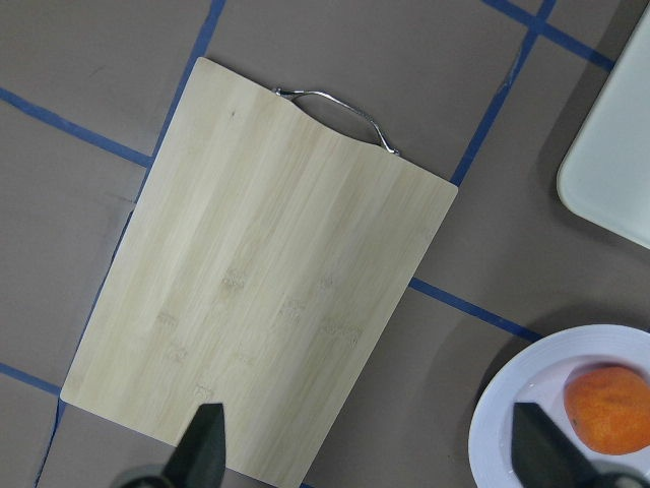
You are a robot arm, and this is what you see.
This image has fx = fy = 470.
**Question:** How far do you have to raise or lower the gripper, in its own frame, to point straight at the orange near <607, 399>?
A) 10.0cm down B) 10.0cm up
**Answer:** A) 10.0cm down

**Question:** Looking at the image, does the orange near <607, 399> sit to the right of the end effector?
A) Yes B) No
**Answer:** A) Yes

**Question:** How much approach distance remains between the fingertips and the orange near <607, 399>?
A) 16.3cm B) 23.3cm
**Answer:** B) 23.3cm

